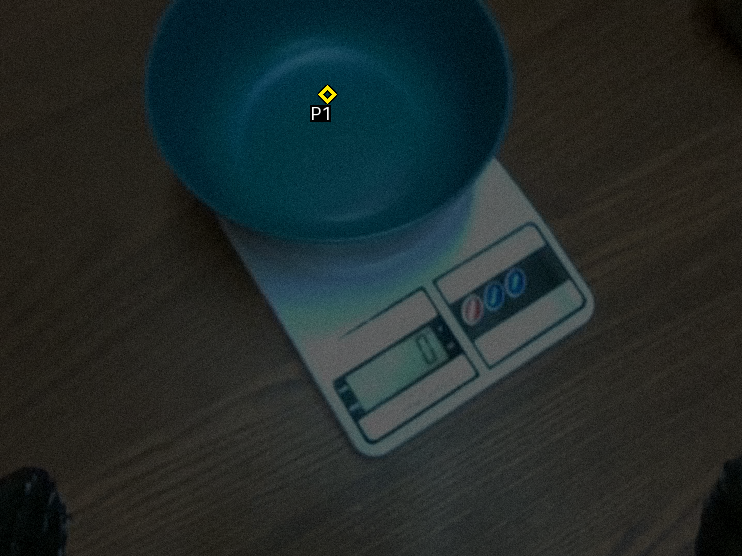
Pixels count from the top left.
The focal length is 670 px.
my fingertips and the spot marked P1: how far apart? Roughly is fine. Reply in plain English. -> Approximately 12 in.
